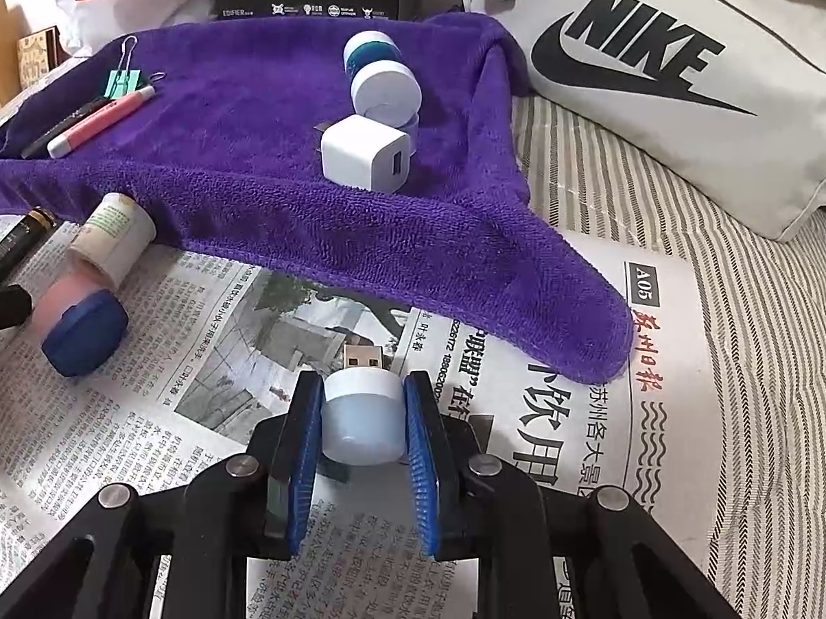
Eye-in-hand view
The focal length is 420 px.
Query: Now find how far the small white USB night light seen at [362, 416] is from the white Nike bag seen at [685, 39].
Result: 248 mm.
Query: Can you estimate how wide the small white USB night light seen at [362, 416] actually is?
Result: 21 mm.
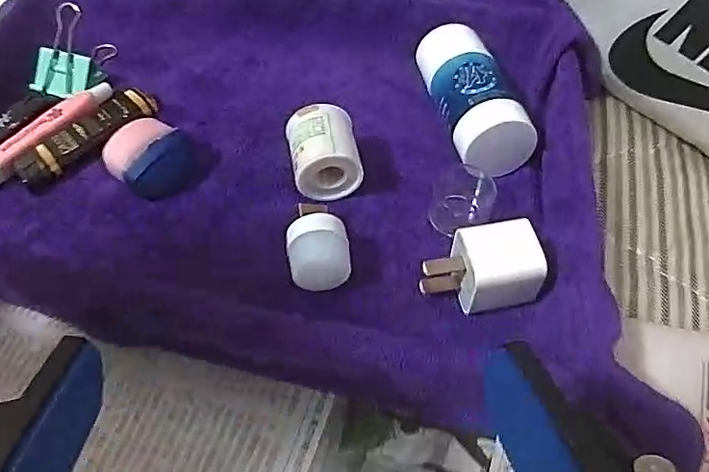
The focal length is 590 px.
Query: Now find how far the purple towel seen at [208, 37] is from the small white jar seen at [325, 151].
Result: 141 mm.
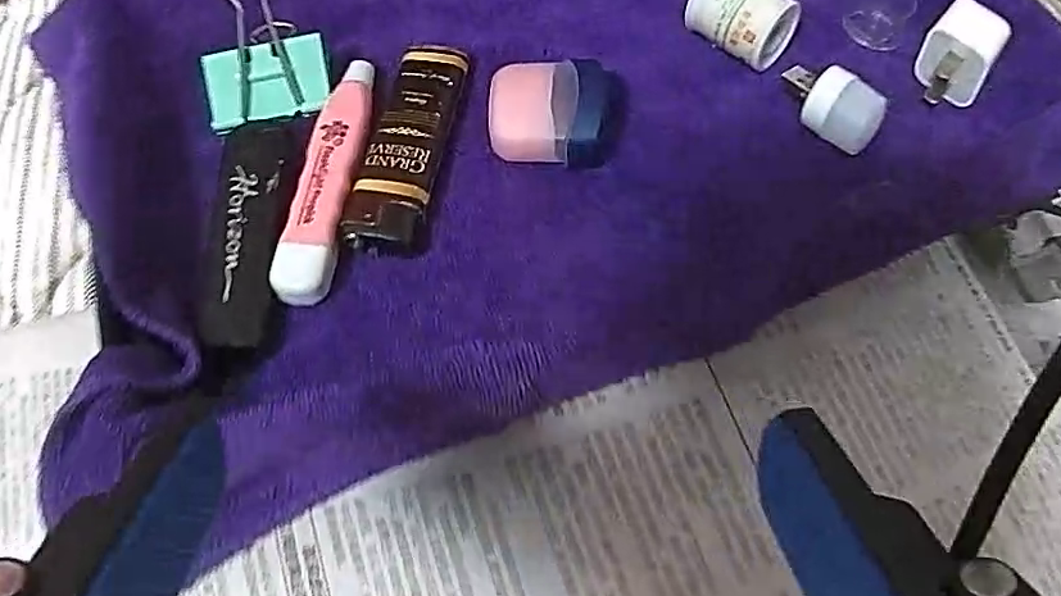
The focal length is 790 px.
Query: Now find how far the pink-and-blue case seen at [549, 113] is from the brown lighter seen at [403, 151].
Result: 45 mm.
